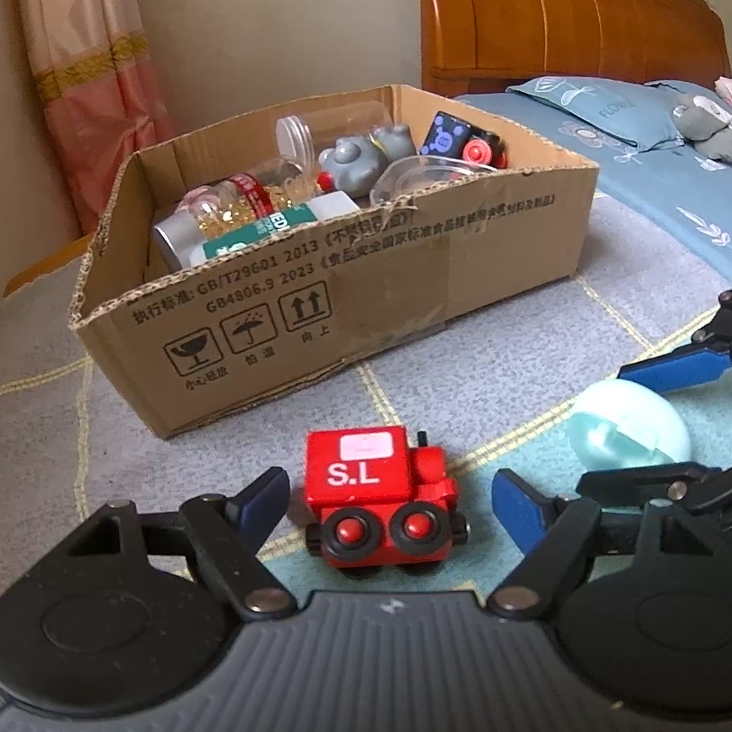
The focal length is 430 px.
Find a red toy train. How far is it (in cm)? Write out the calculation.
Position in the image: (382, 499)
Edges: (306, 502), (456, 492)
Size in pixels = sqrt((456 - 306)**2 + (502 - 492)**2) = 150 px
Real size ~ 4.9 cm
Distance = focal length * real size / size in pixels = 430 * 4.9 / 150 = 14.0 cm
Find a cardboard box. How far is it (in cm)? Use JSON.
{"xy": [198, 345], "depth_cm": 15.1}
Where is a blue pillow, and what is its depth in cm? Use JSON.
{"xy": [635, 114], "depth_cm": 74.1}
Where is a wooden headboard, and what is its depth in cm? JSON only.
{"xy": [483, 42], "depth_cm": 84.0}
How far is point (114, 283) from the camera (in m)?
0.170
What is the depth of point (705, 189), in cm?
61.9
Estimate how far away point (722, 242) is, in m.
0.491
